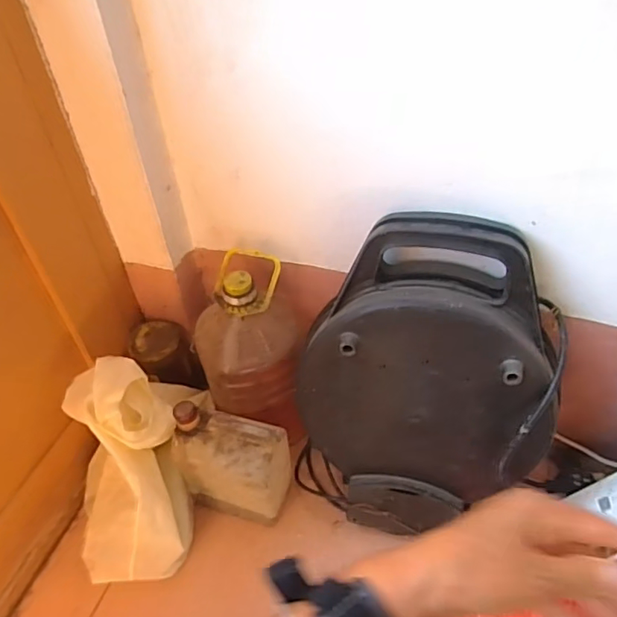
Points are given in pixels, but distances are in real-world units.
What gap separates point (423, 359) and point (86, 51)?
552 mm

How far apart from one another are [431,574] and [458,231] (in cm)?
42.6

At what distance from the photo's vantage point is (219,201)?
0.778 metres

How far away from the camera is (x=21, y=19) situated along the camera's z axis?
1.859ft

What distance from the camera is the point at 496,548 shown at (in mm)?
290

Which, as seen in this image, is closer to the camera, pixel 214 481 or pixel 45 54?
pixel 45 54

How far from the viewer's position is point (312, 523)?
840 mm

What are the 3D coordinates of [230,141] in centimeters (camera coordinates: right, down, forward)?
(-10.2, -21.9, 69.3)

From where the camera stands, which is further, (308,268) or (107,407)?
(308,268)

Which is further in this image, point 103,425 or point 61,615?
point 61,615

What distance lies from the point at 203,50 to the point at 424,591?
0.578 metres

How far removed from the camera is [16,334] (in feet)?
2.241

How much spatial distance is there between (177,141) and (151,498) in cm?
47.8

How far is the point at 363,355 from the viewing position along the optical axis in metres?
0.686

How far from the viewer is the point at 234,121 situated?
26.25 inches

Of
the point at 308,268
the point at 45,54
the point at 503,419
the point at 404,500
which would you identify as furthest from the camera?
the point at 308,268

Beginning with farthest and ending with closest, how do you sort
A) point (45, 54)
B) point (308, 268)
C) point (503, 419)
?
point (308, 268) > point (503, 419) > point (45, 54)

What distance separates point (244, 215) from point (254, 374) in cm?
23.7

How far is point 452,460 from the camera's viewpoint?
72.3cm

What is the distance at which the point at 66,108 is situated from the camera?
651mm

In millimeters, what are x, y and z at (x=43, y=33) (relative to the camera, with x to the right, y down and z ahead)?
(-297, -308, 591)

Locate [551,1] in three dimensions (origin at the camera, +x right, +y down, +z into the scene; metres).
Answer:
(0.342, -0.434, 0.744)

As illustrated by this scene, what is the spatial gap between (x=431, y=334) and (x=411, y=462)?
0.723 feet
